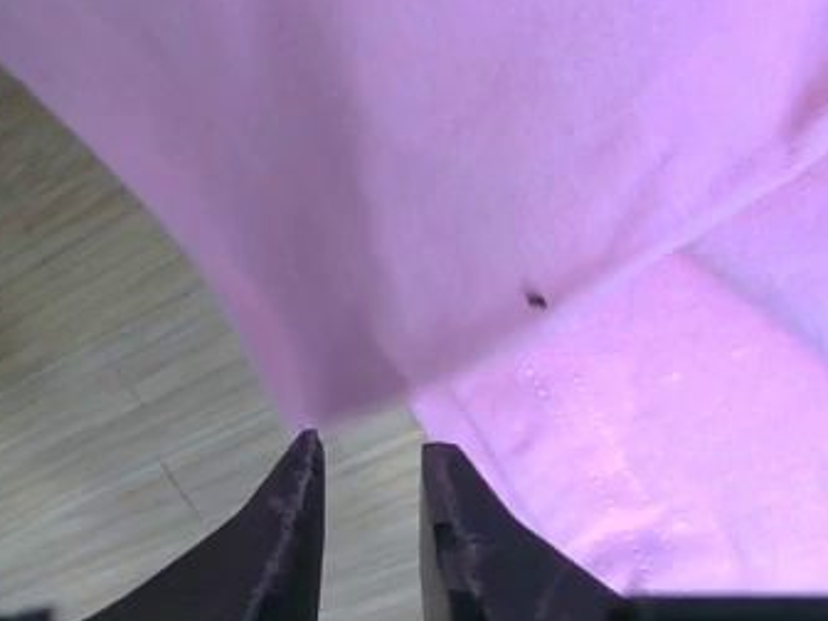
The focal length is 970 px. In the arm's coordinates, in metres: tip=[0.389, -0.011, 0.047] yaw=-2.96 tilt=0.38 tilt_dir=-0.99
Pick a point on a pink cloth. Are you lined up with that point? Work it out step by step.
Pink cloth: pixel (767, 55)
Spot straight below the gripper: (401, 366)
Gap right in the picture ≈ 0.052 m
Gap up in the picture ≈ 0.058 m
Picture right, in the arm's axes = (cos(yaw), sin(yaw)) = (cos(-2.96), sin(-2.96)) = (-0.984, -0.181)
Picture up, in the arm's axes = (-sin(yaw), cos(yaw)) = (0.181, -0.984)
Move = gap right · picture right + gap up · picture up = 0.052 · (-0.984, -0.181) + 0.058 · (0.181, -0.984) = (-0.041, -0.066) m
Target = tip + move = (0.389, -0.011) + (-0.041, -0.066) = (0.348, -0.077) m
Length of the move = √((-0.041)² + (-0.066)²) = 0.078 m
Lined up (within 0.02 m)? 0.078 ≥ 0.02, so no
